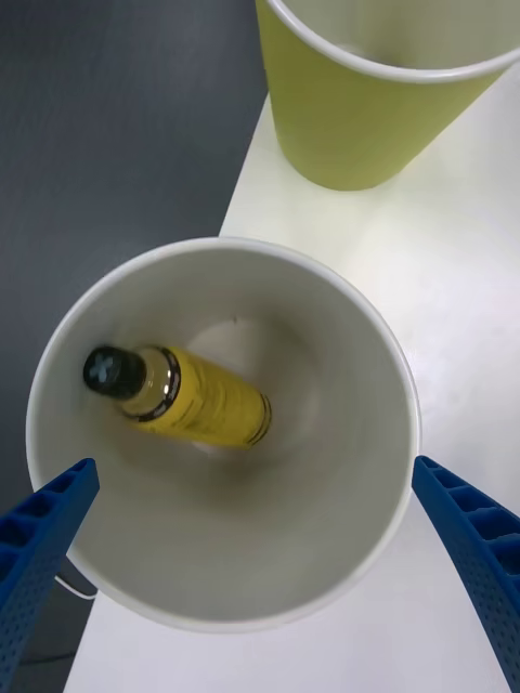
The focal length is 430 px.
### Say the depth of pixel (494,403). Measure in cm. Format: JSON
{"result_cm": 44.7}

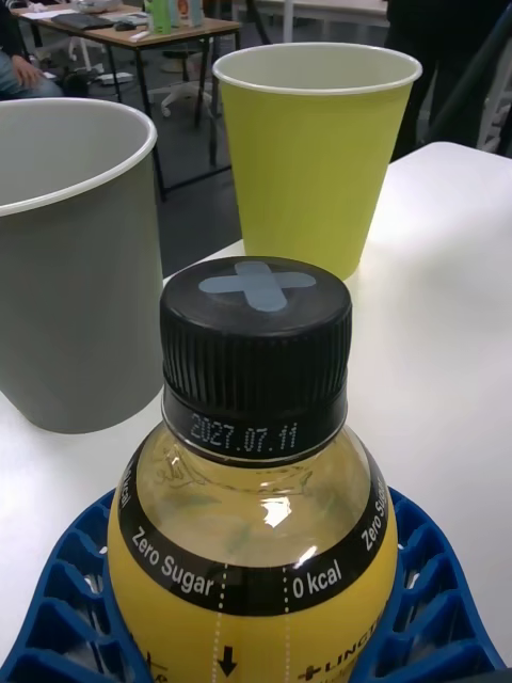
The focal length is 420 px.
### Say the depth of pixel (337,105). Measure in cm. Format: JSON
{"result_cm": 35.9}

